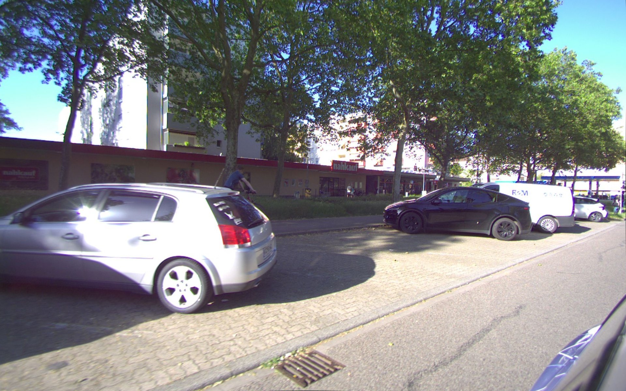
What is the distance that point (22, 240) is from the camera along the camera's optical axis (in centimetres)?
399

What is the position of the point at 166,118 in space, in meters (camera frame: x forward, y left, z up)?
(29.06, 12.78, 6.35)

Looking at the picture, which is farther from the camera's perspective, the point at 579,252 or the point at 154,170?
the point at 154,170

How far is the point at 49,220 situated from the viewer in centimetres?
399

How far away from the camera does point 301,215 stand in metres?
13.1

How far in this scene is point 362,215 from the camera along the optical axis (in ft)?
46.5

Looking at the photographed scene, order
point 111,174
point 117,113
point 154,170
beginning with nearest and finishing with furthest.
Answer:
point 111,174, point 154,170, point 117,113

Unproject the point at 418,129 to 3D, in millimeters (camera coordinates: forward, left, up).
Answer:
(28773, -9752, 5298)

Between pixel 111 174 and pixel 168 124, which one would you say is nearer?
pixel 111 174

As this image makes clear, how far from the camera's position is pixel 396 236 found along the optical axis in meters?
9.82

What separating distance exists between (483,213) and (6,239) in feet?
37.0

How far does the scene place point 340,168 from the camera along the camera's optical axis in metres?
39.9

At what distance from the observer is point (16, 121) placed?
49.1 metres

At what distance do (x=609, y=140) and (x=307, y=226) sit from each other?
4566 cm

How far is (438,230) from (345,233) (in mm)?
3571

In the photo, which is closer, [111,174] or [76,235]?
[76,235]

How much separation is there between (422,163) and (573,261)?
5849 centimetres

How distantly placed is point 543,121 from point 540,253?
3377 cm

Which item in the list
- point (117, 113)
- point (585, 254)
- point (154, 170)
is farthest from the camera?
point (117, 113)

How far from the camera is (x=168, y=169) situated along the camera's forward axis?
28284mm

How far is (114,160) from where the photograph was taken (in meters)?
25.5

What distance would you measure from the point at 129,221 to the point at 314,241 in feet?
16.9

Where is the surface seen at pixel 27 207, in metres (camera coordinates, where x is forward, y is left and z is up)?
(4.09, 3.55, -0.19)
